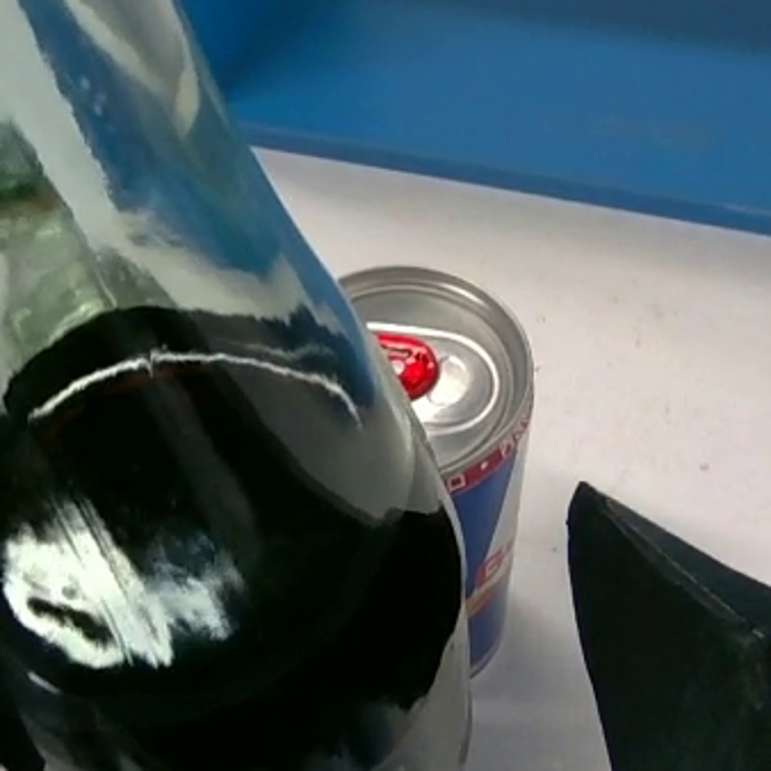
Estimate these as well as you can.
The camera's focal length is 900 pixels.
i need the depth for the bottle @ 204,614
a. 0.158 m
b. 0.038 m
c. 0.019 m
d. 0.078 m
d.
Exercise: find the lateral displacement from the fingertips to the bottle @ 204,614.
Left 0.006 m.
